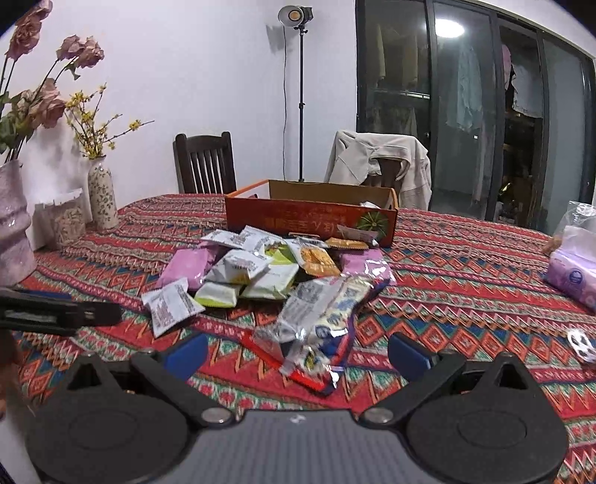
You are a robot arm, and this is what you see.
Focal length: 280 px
Which is further off, the cardboard box near 309,220 or the point at 248,180?
A: the cardboard box near 309,220 B: the point at 248,180
B
Does the point at 205,290 appear closer to the camera than the point at 373,429 in this picture?
A: No B: Yes
A
how far away is the point at 176,138 from the camera in this shot
A: 1455 millimetres B: 545 millimetres C: 890 millimetres
C
